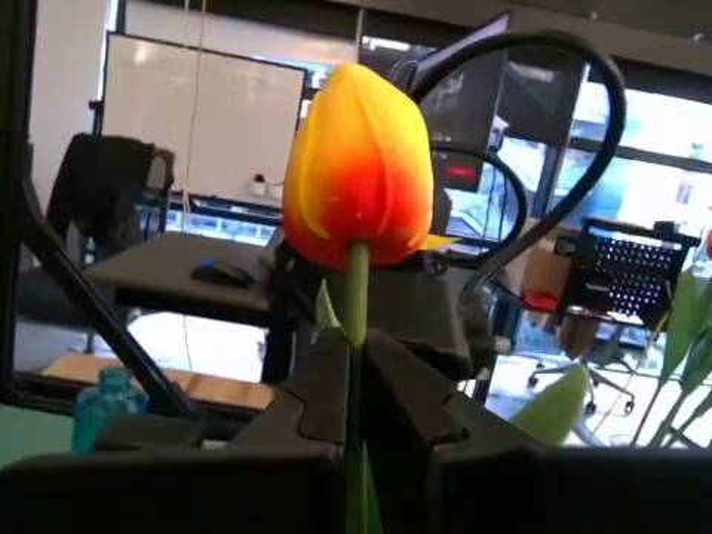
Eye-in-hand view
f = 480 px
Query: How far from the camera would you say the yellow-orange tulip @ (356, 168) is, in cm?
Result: 9.8 centimetres
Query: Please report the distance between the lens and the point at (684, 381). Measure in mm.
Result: 420 millimetres
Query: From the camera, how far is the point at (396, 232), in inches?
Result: 4.0 inches
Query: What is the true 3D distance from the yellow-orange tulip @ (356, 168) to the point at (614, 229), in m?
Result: 2.288 metres
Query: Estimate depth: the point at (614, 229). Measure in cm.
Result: 210.9 centimetres
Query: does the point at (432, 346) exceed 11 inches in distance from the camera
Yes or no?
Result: No
